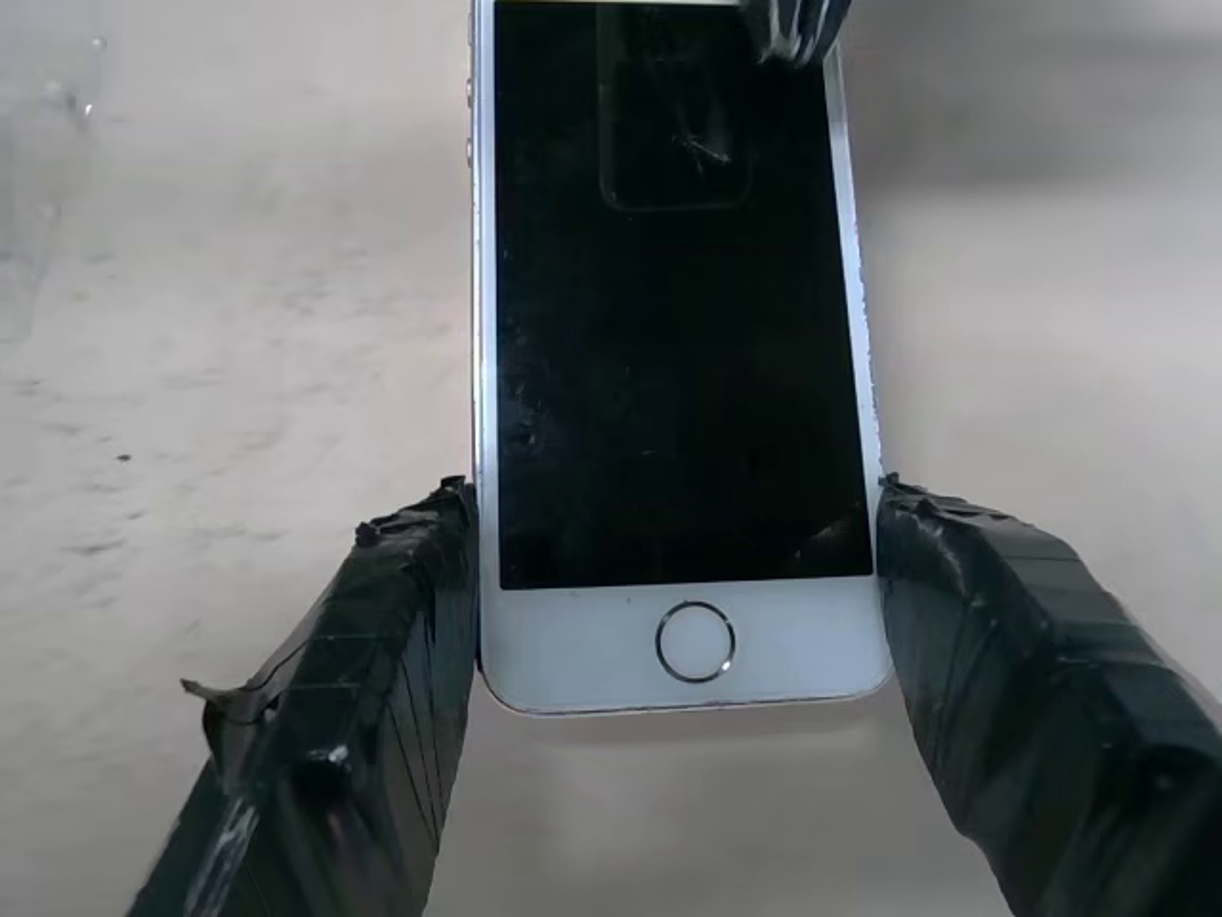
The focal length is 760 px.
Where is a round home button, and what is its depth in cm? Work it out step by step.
Location: (694, 640)
Edges: (655, 642), (736, 642)
Span in the image = 736 − 655 = 81 px
Real span ≈ 1.0 cm
Depth = focal length × real span ÷ span in the image = 760 × 1.0 ÷ 81 = 9.4 cm
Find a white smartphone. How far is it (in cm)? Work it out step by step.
Location: (676, 428)
Edges: (476, 358), (867, 346)
Span in the image = √((867 − 476)² + (358 − 346)²) = 391 px
Real span ≈ 5.5 cm
Depth = focal length × real span ÷ span in the image = 760 × 5.5 ÷ 391 = 10.7 cm
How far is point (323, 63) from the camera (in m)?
0.127
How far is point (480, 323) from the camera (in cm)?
10.6
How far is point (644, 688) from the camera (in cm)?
9.6
